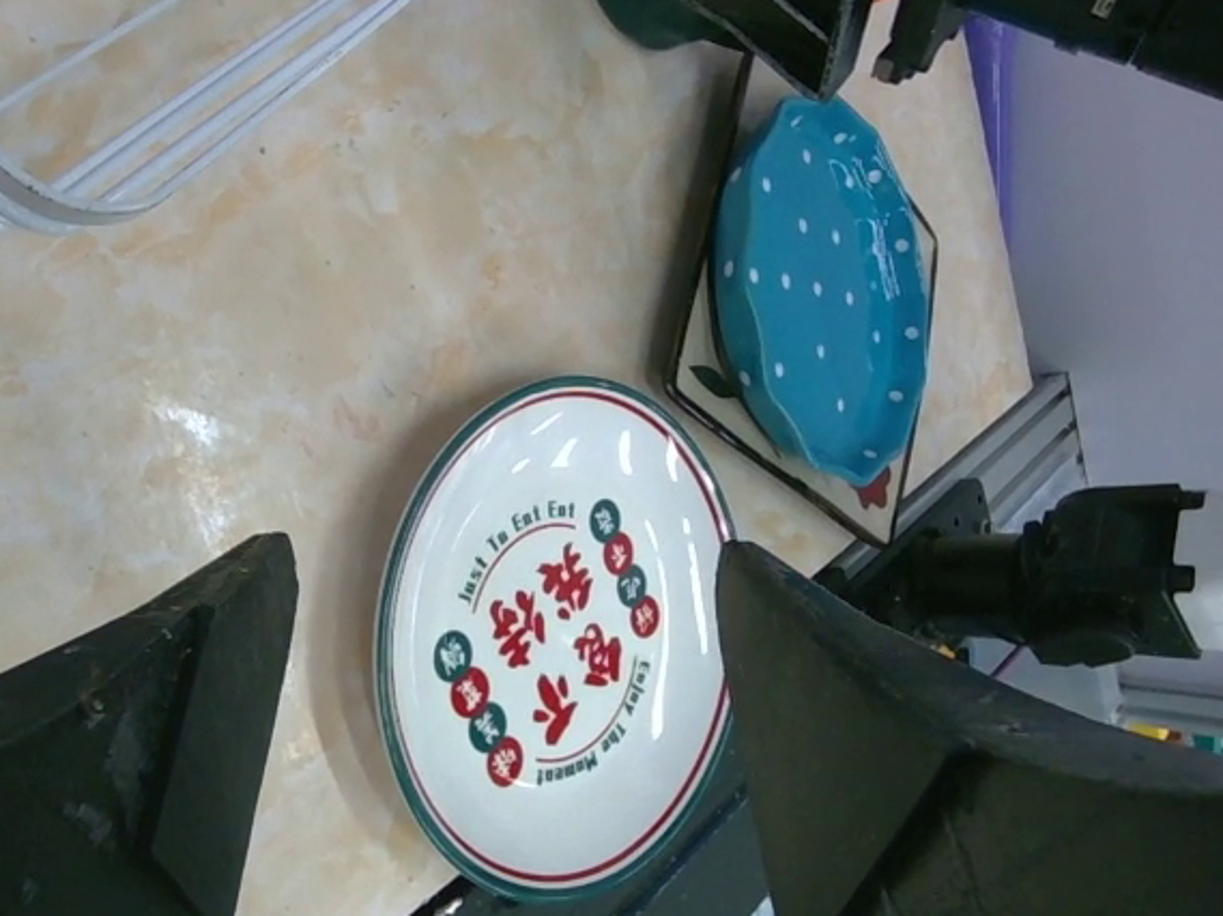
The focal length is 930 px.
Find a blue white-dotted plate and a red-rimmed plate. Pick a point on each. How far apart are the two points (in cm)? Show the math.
Blue white-dotted plate: pixel (815, 252), depth ≈ 47.2 cm
Red-rimmed plate: pixel (549, 669), depth ≈ 37.2 cm
Difference in the image plane ≈ 23.5 cm
Depth difference = 47.2 - 37.2 = 10.0 cm
Total distance = √(difference in the image plane² + depth difference²) = √(23.5² + 10.0²) = 25.5 cm
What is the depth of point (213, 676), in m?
0.11
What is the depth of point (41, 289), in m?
0.26
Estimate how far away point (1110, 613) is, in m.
0.46
